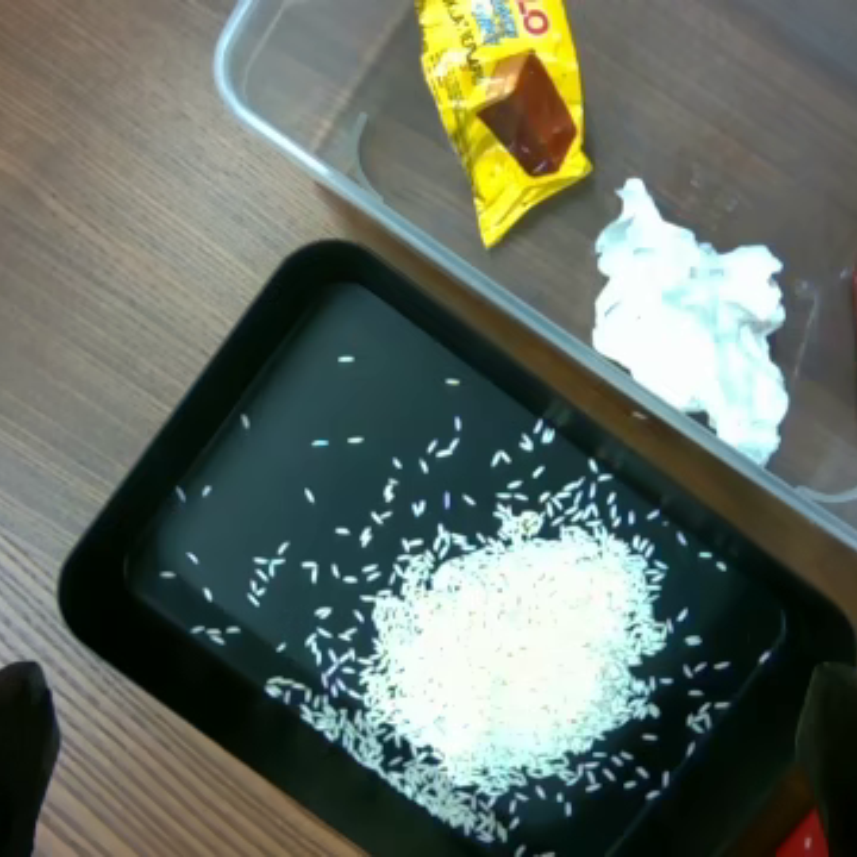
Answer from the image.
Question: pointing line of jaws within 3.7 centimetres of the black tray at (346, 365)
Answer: No.

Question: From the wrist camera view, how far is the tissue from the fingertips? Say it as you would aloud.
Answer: Twenty-four centimetres.

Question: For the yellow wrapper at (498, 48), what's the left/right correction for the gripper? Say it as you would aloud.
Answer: Right: two centimetres.

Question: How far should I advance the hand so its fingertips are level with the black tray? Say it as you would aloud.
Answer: Twenty-four centimetres.

